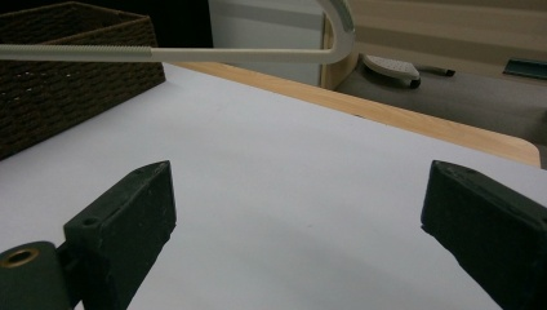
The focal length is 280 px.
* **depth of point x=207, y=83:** 544mm
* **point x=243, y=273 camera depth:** 245mm
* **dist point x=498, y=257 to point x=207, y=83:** 535mm
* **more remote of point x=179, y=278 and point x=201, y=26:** Point x=201, y=26
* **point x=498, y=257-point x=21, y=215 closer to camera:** Point x=498, y=257
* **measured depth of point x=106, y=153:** 385mm
